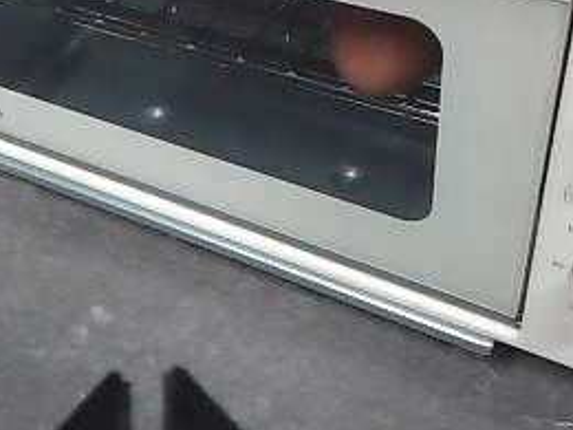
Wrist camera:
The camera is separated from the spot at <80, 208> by 18 in.
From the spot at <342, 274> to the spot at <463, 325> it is 2 in.
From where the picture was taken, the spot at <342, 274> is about 15 in away.
